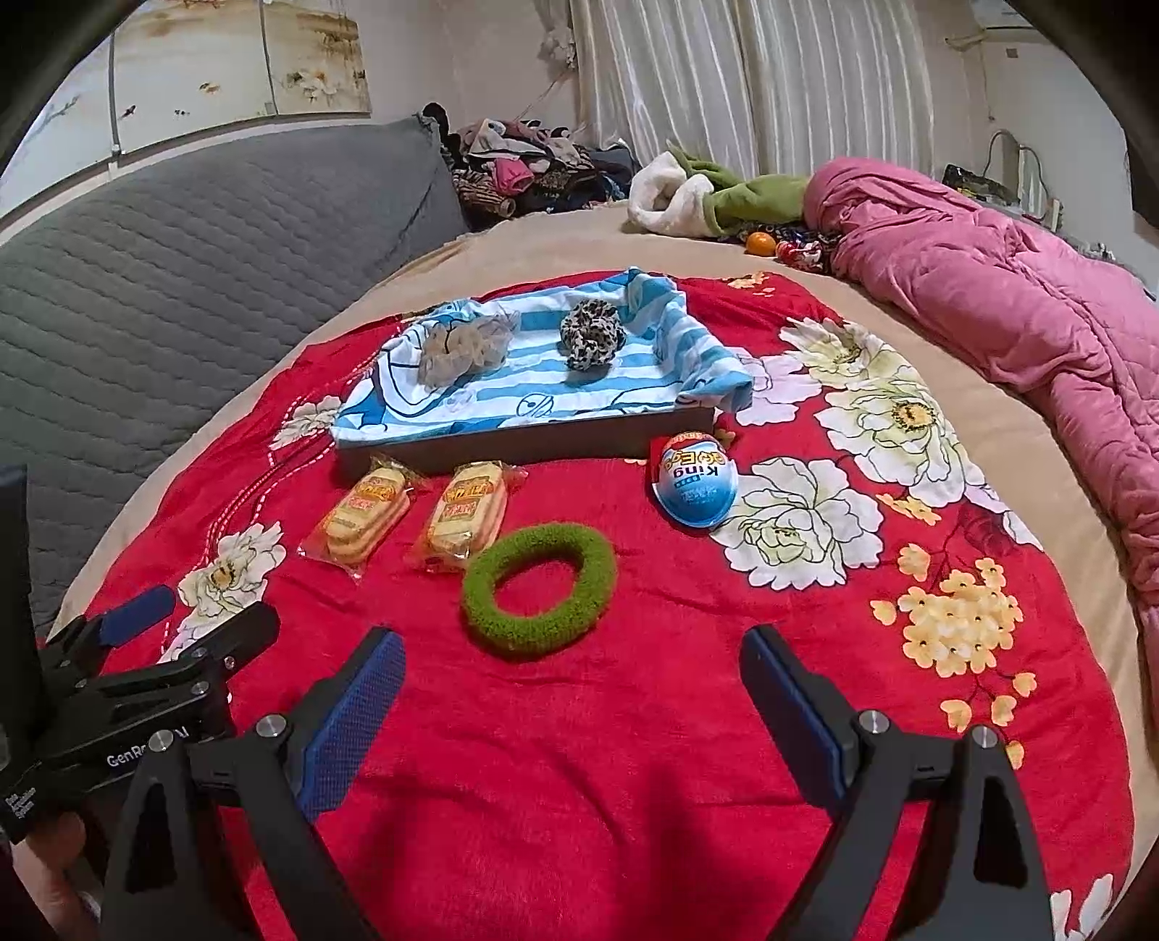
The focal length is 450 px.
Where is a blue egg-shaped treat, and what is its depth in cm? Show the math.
Location: (696, 480)
Edge pixels: (693, 431), (693, 530)
Size in pixels = 530 - 431 = 99 px
Actual size ≈ 6.0 cm
Depth = focal length × actual size / size in pixels = 450 × 6.0 / 99 = 27.3 cm
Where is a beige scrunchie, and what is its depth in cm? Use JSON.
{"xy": [464, 349], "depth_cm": 42.6}
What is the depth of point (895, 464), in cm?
25.8
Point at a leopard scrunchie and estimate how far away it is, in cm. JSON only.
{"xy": [592, 331], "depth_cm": 39.3}
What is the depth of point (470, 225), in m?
1.56
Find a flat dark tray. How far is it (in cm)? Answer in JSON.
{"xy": [551, 439], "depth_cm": 31.7}
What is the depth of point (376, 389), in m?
0.39
